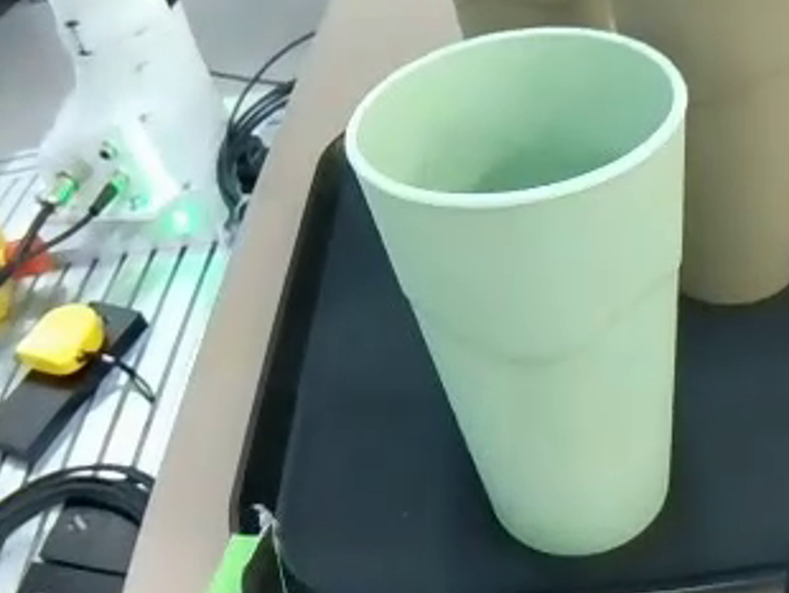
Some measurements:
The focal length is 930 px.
Prompt: How far into the scene is the mint cup, counting from the camera? A rough figure will do.
Response: That's 11 inches.

Prompt: Let's figure out how wide the mint cup is. A rough figure will do.
Response: I'd say 3 inches.

